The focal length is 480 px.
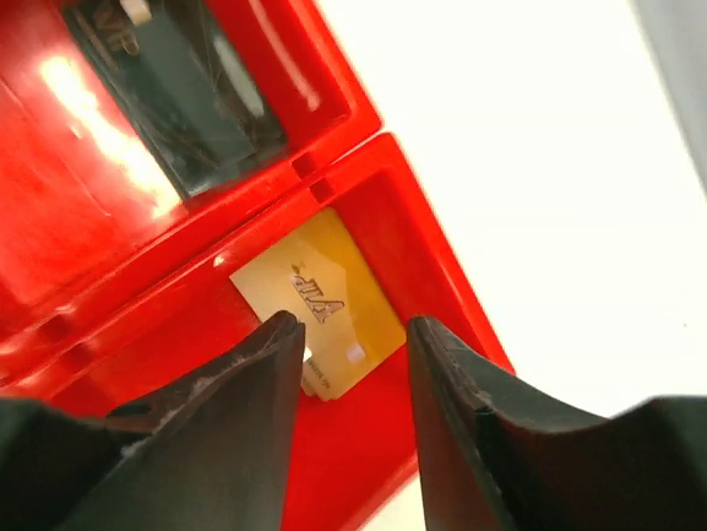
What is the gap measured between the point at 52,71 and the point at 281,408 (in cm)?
16.9

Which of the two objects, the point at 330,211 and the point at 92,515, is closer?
the point at 92,515

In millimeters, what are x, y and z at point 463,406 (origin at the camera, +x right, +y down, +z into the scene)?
(18, 23, 79)

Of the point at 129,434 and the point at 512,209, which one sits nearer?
the point at 129,434

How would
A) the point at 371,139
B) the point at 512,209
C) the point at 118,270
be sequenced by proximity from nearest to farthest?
1. the point at 118,270
2. the point at 371,139
3. the point at 512,209

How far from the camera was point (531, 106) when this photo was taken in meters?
0.296

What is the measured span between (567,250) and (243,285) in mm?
216

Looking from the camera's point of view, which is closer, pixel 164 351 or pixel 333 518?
pixel 333 518

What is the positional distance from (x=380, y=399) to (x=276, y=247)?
0.287ft

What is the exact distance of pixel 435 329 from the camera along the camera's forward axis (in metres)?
0.125

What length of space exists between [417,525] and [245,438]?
243 millimetres

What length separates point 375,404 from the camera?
0.746 ft

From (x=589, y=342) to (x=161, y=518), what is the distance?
33.2cm

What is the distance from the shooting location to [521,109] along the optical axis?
29.3cm

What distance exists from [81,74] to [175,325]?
0.368ft

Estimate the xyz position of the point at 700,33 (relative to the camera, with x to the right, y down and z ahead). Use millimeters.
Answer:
(248, -165, 335)

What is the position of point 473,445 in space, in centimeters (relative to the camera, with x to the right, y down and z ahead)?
(1.8, 2.7, 7.2)

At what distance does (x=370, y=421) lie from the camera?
0.219 meters

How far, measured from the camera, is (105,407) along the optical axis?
211 mm

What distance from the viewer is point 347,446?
0.692ft

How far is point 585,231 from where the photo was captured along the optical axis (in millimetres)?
321

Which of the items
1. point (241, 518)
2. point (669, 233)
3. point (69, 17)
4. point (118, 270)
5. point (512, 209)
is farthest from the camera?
point (669, 233)

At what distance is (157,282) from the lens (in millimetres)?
148
